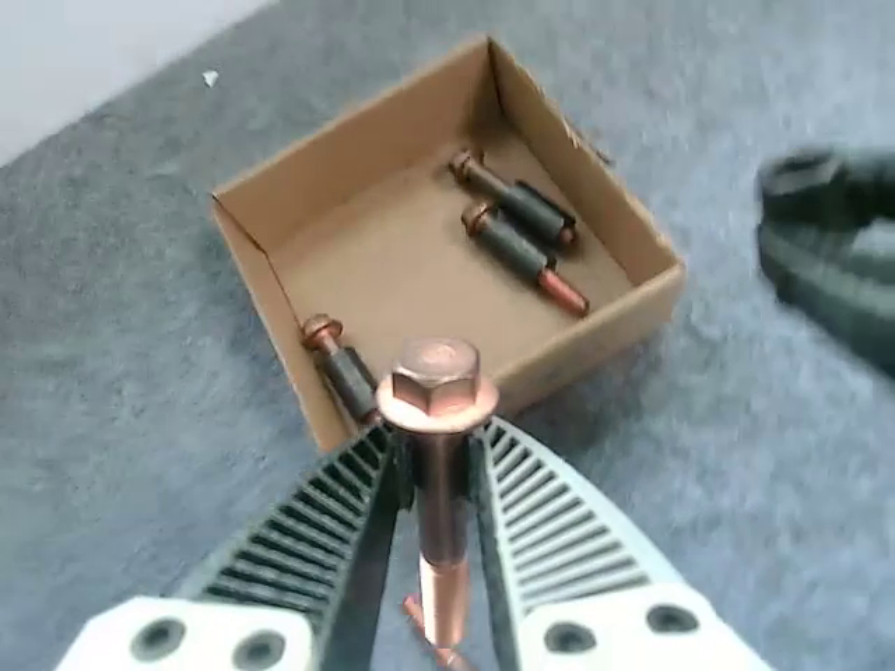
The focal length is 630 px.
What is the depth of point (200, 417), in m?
0.314
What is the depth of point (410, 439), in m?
0.116
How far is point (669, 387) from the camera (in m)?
0.276
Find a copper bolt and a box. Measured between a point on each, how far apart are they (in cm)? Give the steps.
Copper bolt: pixel (411, 607), depth ≈ 25.6 cm
Box: pixel (343, 227), depth ≈ 33.7 cm
Gap across the image ≈ 17.3 cm
Depth gap = 33.7 - 25.6 = 8.1 cm
Total distance = √(gap across the image² + depth gap²) = √(17.3² + 8.1²) = 19.1 cm
